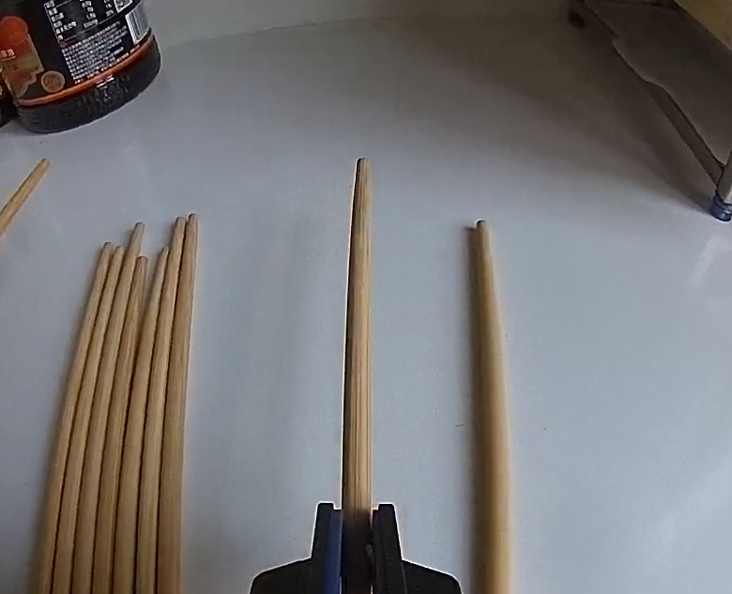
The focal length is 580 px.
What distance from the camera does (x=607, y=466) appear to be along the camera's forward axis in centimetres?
16.1

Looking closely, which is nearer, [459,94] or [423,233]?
[423,233]

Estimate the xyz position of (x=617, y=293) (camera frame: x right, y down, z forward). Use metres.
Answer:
(0.095, -0.004, 0.204)

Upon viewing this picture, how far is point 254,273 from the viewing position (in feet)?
0.718

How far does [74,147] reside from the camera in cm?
29.7

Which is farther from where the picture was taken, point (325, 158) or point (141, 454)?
point (325, 158)

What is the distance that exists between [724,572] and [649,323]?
93 millimetres

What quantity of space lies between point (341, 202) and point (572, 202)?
99mm

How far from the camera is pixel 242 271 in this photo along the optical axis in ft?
0.722

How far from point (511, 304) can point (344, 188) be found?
0.299 feet

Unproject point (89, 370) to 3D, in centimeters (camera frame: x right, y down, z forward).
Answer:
(-9.9, 2.3, 18.9)

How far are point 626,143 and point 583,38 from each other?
131mm

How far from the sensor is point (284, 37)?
361 mm

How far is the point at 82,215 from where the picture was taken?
25.5cm

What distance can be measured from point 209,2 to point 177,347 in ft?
0.920

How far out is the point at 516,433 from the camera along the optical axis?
0.170 metres

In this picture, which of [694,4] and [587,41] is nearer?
[694,4]

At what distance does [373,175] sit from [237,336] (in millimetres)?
99

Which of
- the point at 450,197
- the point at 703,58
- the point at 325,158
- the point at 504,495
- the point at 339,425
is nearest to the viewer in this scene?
the point at 504,495

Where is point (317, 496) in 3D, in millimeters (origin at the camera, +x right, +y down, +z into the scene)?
(-14, 58, 160)

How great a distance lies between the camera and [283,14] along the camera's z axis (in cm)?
36.7

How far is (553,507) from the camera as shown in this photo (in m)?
0.154

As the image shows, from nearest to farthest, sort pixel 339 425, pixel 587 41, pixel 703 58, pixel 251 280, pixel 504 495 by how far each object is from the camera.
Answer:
pixel 504 495
pixel 339 425
pixel 251 280
pixel 703 58
pixel 587 41
